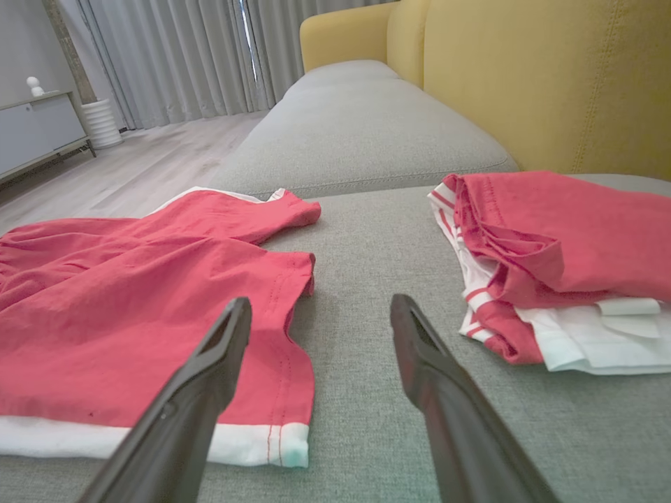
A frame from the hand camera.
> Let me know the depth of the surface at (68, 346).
about 20.5 centimetres
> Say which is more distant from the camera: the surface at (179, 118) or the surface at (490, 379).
the surface at (179, 118)
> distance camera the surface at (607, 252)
about 19.5 centimetres
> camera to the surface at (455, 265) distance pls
about 24.9 centimetres
